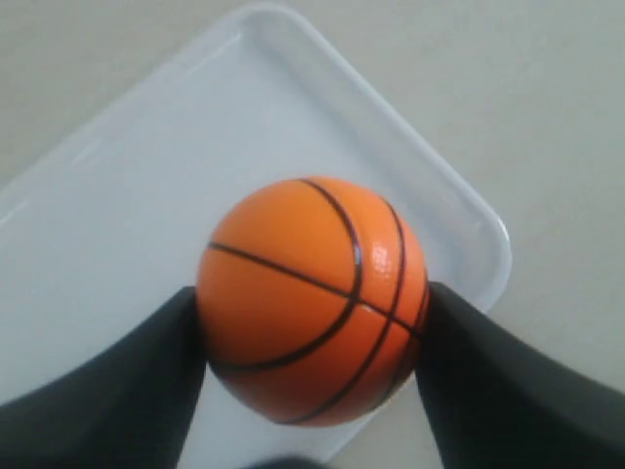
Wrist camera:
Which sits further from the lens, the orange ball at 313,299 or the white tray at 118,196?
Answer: the white tray
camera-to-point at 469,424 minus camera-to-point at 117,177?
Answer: -15.6 cm
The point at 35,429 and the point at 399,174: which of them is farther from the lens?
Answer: the point at 399,174
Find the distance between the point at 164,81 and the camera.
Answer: 25.5 cm
